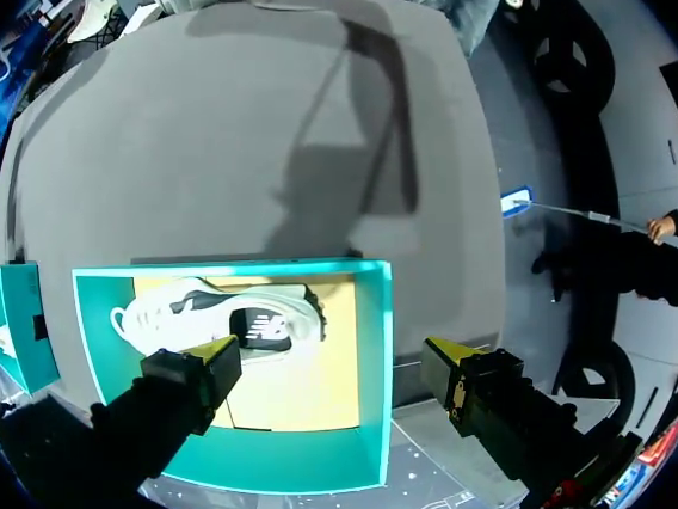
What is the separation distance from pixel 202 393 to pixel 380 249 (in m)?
0.32

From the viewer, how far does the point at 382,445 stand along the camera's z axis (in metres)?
0.23

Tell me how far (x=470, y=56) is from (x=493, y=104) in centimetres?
44.7

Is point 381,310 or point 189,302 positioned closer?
point 381,310

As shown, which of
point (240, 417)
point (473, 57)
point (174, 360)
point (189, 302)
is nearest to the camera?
point (174, 360)

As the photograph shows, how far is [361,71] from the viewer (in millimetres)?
355

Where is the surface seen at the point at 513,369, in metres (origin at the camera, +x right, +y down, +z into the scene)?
(0.058, 0.039, 0.063)

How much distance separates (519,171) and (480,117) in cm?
130.7

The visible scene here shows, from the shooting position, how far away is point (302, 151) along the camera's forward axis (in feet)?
1.14

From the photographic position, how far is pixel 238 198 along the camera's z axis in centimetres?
33.6

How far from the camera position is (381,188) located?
0.36 m

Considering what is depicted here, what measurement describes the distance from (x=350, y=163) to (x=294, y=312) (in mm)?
228

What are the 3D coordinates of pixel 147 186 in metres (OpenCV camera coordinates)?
(-0.314, -0.108, 0.315)

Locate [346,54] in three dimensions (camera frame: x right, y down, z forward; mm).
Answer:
(12, -360, 351)

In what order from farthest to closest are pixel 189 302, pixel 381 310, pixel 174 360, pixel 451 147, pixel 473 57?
1. pixel 473 57
2. pixel 451 147
3. pixel 189 302
4. pixel 381 310
5. pixel 174 360

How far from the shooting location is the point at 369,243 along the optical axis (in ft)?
1.18

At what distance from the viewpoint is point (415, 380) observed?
371mm

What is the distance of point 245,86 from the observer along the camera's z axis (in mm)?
332

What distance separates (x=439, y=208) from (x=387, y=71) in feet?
0.88

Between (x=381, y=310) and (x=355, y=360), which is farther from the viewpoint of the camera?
(x=355, y=360)

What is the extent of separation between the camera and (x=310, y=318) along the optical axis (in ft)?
0.84

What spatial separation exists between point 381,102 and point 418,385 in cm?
47.7

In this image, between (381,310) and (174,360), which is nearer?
(174,360)
